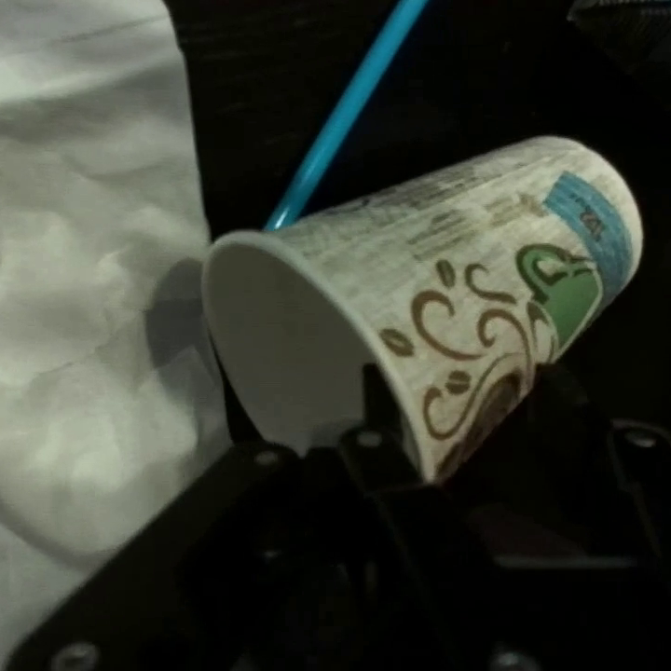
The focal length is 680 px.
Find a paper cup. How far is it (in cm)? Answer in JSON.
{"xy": [443, 280], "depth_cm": 15.5}
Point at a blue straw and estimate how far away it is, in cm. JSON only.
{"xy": [307, 178], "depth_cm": 19.8}
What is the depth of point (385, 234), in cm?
15.9
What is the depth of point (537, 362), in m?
0.170
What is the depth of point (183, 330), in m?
0.193
